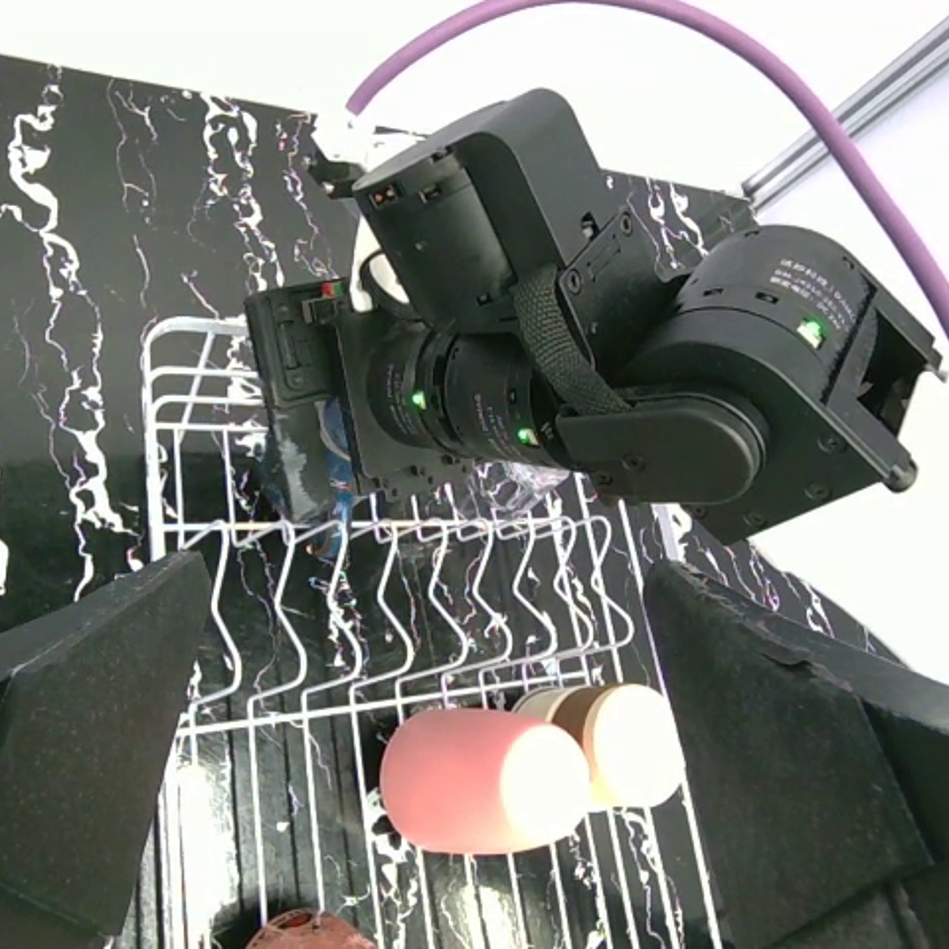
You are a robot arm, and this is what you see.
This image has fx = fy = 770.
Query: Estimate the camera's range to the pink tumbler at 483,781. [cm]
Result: 35.9
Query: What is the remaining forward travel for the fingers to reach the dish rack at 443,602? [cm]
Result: 19.2
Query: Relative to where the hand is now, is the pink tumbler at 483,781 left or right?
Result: right
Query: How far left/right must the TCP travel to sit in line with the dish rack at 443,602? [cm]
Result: 0.6 to the right
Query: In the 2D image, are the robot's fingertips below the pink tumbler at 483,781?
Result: no
